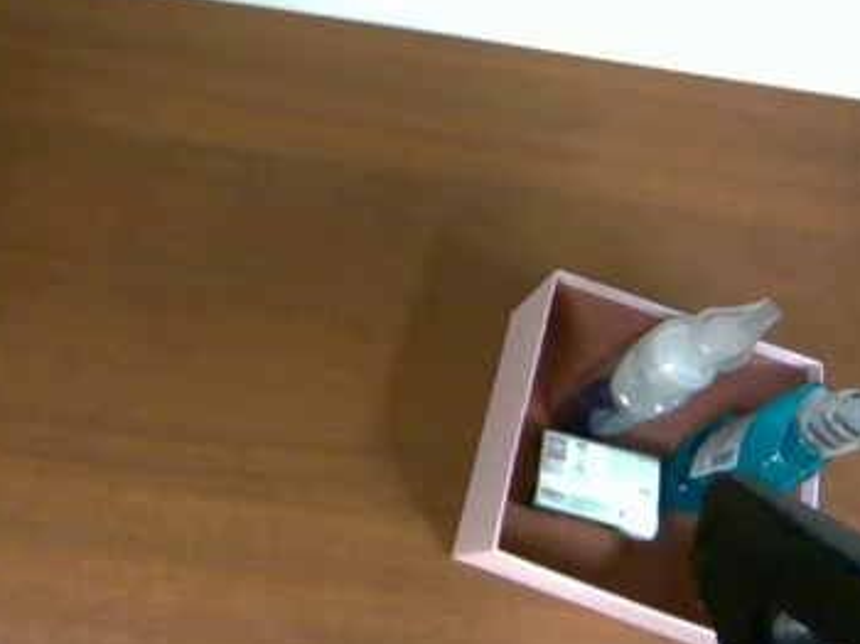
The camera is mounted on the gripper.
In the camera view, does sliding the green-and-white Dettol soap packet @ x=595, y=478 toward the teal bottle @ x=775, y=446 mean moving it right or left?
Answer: Right
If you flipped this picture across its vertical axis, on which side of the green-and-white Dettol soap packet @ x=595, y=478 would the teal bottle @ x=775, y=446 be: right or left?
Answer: Left
